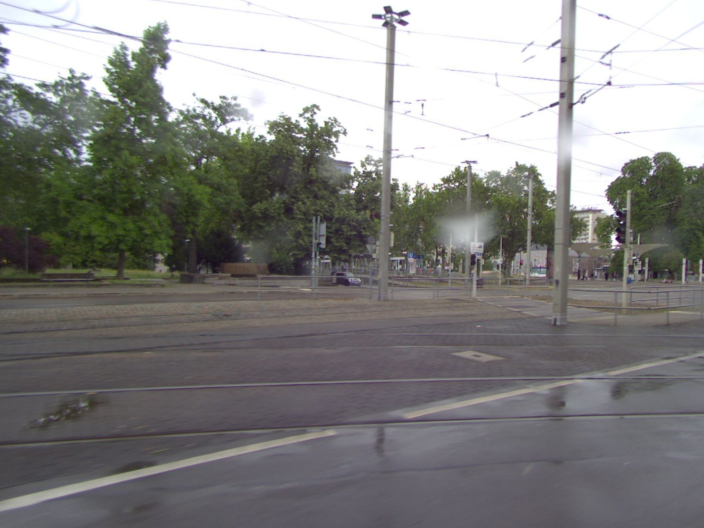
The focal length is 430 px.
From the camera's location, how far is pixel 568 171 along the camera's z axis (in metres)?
11.2

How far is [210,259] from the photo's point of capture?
120 feet

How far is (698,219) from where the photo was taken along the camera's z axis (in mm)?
71474

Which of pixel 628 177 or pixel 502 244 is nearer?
pixel 502 244

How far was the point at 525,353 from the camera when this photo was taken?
743cm

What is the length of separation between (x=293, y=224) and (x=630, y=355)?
2726 cm

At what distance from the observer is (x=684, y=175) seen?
2926 inches

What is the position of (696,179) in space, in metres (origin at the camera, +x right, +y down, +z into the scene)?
(58.99, -14.03, 70.64)

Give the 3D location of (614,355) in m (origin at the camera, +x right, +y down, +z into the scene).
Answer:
(4.41, 1.47, 7.00)

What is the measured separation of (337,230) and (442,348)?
26.2m

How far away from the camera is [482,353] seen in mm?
7349

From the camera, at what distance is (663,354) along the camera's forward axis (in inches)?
277

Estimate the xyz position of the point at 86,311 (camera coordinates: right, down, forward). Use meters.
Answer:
(-7.50, 1.28, 12.87)

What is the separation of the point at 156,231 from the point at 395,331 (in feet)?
62.9

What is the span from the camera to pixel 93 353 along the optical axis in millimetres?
7402

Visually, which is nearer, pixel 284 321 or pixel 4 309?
pixel 284 321

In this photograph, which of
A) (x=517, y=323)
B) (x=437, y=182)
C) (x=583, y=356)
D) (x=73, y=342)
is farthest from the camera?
(x=437, y=182)

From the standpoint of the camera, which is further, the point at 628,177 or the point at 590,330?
the point at 628,177

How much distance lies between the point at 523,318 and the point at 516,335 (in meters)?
3.21

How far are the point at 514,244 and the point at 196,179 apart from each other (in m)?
40.8

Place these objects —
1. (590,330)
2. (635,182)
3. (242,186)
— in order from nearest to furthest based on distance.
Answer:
(590,330), (242,186), (635,182)

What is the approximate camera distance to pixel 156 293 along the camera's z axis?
19.8m

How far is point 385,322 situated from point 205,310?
6.09 meters
